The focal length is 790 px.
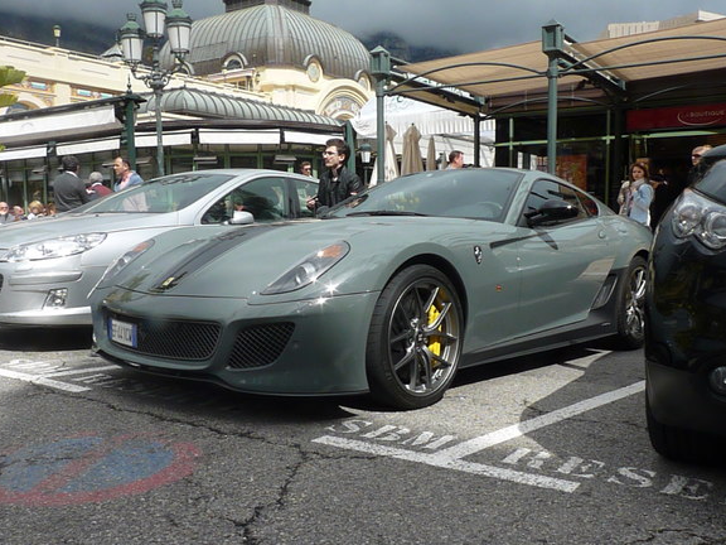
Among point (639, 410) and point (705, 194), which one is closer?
point (705, 194)

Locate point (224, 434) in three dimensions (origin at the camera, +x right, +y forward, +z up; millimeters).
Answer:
(-550, 3159, -646)

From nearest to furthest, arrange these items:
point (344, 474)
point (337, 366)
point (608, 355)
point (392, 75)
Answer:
point (344, 474)
point (337, 366)
point (608, 355)
point (392, 75)

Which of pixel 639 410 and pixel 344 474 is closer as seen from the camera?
pixel 344 474

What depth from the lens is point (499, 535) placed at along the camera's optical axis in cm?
220

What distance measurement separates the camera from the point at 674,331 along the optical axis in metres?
2.37

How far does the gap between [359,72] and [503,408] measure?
2242 inches

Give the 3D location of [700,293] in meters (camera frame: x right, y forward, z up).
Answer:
(0.99, 2.31, -0.06)

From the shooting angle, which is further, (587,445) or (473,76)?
(473,76)

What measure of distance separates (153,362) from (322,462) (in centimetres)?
105

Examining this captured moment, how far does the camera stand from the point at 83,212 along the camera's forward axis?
631cm

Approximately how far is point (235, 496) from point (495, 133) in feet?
42.8

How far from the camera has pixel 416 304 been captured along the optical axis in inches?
141

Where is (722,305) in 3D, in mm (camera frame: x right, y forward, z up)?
(1028, 2246, -95)

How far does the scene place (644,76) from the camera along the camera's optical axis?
36.7 feet

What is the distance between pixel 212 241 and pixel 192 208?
6.57ft

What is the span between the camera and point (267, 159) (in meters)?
24.4

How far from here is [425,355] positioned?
3.60 metres

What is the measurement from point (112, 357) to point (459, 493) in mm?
1917

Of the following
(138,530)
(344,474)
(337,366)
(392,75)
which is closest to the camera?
(138,530)

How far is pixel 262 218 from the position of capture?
6310 millimetres

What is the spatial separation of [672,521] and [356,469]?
1.03m

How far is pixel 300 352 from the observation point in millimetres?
3191
